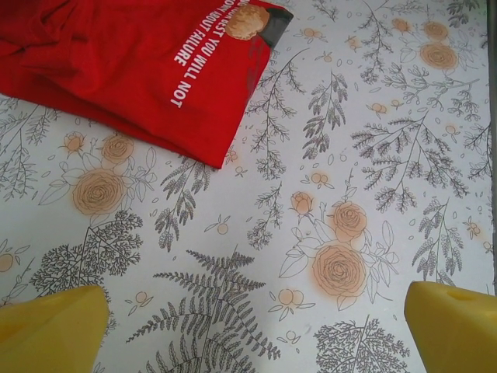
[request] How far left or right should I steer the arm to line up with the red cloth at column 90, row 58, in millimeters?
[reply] left 126
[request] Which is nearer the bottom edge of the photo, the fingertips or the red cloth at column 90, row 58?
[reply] the fingertips
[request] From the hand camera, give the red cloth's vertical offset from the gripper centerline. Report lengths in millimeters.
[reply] up 60
